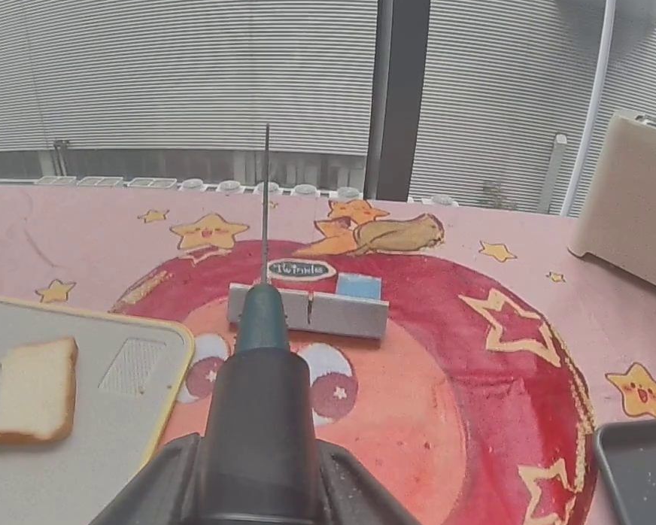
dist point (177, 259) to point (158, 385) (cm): 15.8
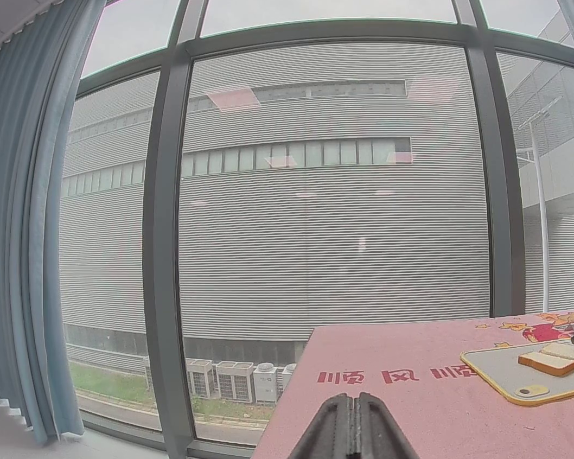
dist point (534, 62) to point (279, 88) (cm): 128.7
